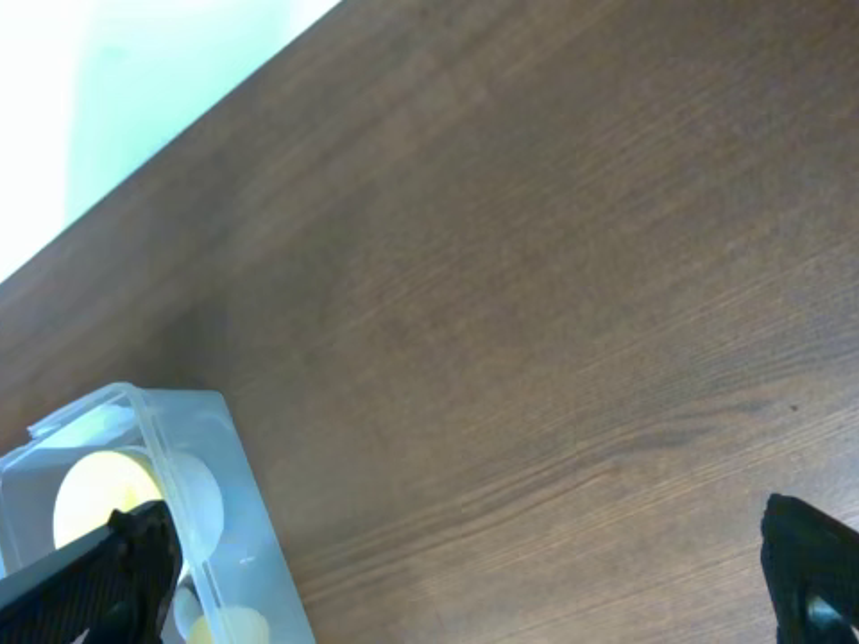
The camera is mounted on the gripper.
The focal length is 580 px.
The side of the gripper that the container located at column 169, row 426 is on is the left.
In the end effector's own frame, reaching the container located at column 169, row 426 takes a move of 0.208 m left, 0.171 m down and 0.272 m forward.
